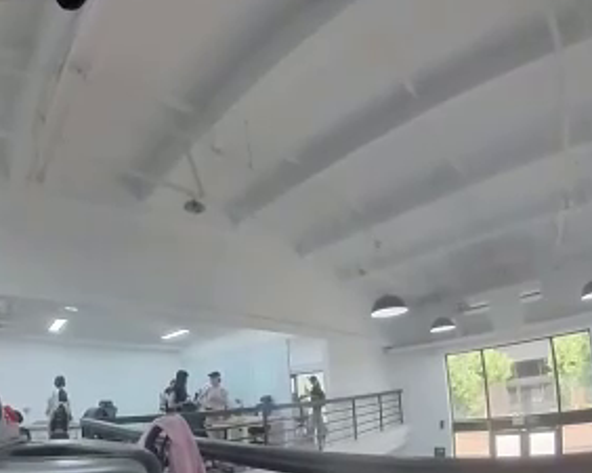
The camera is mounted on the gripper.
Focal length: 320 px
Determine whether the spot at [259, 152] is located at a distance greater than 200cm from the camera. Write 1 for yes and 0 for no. 1
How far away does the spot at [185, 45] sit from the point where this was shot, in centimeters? 240.3cm
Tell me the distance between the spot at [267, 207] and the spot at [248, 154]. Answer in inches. 42.9in
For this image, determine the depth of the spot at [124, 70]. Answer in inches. 94.7in
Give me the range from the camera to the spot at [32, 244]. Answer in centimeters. 262.7cm
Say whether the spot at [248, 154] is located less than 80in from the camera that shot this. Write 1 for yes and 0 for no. 0
